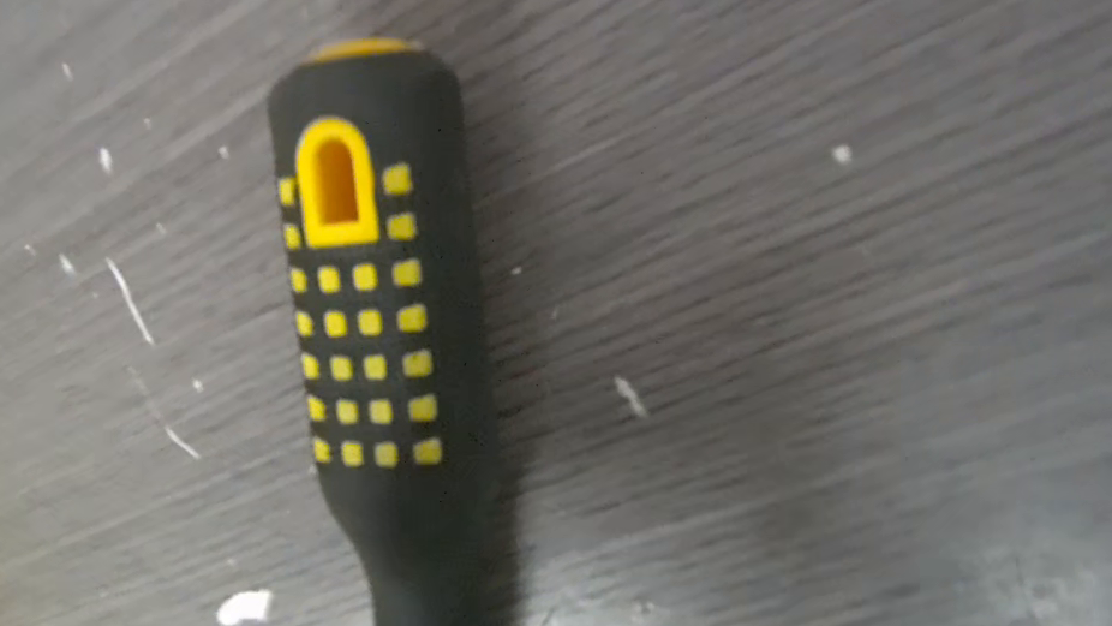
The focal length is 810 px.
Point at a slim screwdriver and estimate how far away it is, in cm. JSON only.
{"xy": [368, 106], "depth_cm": 9.8}
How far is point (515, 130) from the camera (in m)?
0.119
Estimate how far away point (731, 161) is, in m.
0.109
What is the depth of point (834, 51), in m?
0.103
